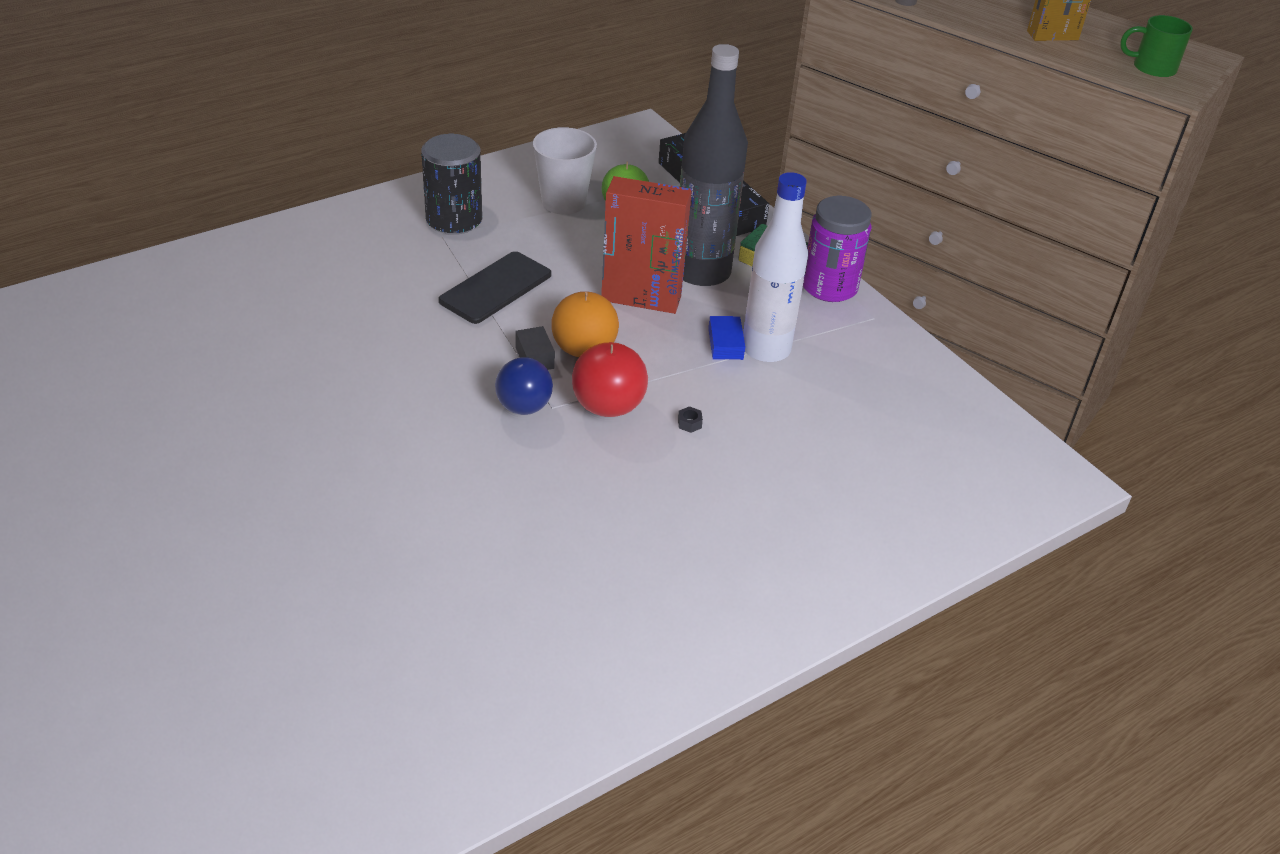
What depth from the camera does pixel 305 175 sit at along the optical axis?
3459 mm

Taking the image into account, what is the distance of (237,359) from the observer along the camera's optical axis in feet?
4.91

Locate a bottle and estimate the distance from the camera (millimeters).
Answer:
(777, 276), 1460 millimeters

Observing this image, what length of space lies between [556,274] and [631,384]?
0.29 m

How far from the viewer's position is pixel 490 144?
3.63 m

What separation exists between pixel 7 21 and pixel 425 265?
3057 millimetres

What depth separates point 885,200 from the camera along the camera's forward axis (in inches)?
106.75

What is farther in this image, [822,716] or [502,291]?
[822,716]

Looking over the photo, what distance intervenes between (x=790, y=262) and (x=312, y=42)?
298.4 centimetres

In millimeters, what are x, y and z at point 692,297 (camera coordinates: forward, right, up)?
(1628, 65, 162)

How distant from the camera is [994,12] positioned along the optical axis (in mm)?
2494

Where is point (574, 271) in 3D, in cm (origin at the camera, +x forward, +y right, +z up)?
(165.5, -8.3, 19.7)

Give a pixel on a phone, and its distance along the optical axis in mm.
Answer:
[494, 287], 1607 mm

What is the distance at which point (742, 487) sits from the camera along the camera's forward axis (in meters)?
1.39

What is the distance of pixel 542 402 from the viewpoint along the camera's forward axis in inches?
56.18

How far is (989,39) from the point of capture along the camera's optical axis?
7.897 ft

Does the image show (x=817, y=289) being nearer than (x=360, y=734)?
No

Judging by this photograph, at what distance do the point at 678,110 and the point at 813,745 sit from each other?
217.3 cm

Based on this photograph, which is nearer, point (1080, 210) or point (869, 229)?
point (869, 229)
